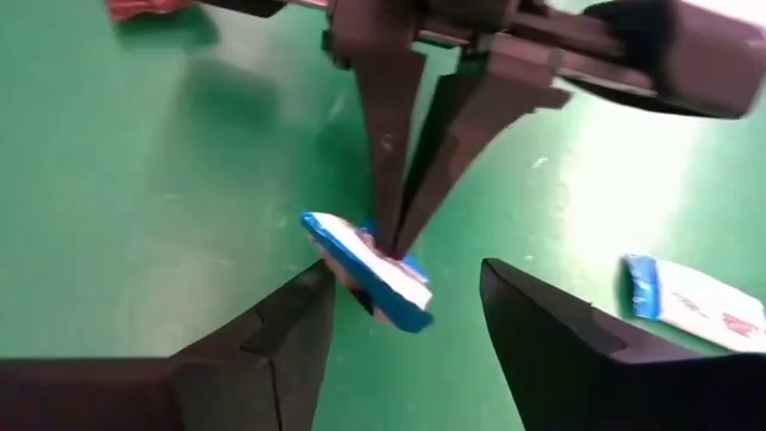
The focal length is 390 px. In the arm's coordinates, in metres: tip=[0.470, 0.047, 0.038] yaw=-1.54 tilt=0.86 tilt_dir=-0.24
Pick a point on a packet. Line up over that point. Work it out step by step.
Packet: pixel (364, 269)
Spot straight below the gripper: (376, 311)
Offset right in the image ≈ -0.016 m
Offset up in the image ≈ 0.001 m
Image right, in the arm's axes = (cos(yaw), sin(yaw)) = (cos(-1.54), sin(-1.54)) = (0.031, -1.000)
Image up, in the arm's axes = (-sin(yaw), cos(yaw)) = (1.000, 0.031)
Move = offset right · image right + offset up · image up = -0.016 · (0.031, -1.000) + 0.001 · (1.000, 0.031) = (0.001, 0.016) m
Goal = tip + move = (0.470, 0.047) + (0.001, 0.016) = (0.471, 0.063) m
Distance to move = √(0.001² + 0.016²) = 0.016 m
Lined up before the move (within 0.02 m)? 0.016 < 0.02, so yes
